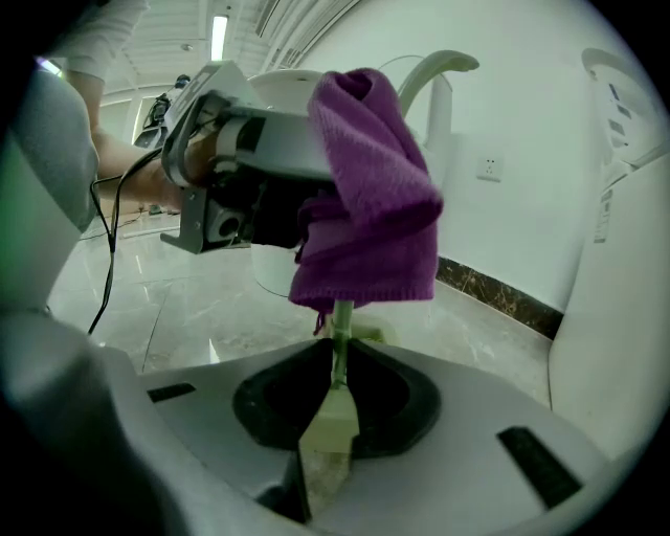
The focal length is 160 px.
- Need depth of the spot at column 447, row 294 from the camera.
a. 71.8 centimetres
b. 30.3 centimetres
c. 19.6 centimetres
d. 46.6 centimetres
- d
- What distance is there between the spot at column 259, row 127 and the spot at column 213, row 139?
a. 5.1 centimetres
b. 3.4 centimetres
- a
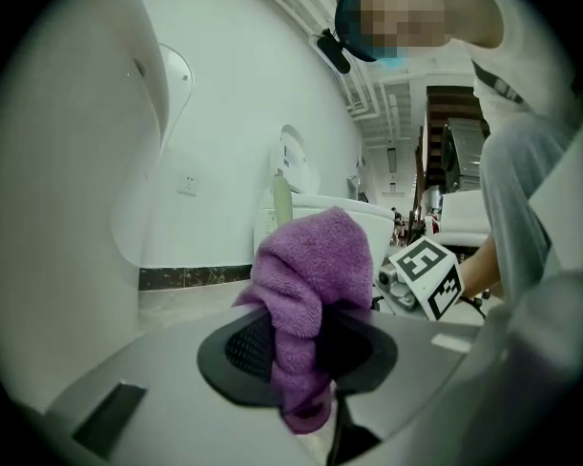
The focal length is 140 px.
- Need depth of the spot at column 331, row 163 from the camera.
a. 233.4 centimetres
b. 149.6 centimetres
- b
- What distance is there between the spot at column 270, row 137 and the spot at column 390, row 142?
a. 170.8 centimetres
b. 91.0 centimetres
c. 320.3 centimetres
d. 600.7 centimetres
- c
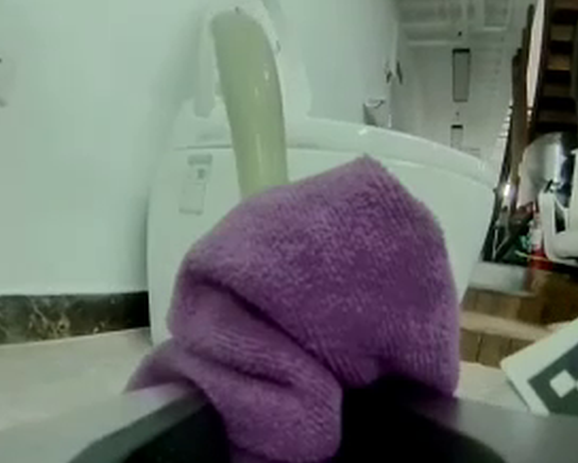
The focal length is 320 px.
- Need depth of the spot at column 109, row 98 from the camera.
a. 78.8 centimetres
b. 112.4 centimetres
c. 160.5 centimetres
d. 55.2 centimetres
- d
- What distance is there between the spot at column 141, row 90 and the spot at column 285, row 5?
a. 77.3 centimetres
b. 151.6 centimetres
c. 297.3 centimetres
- a
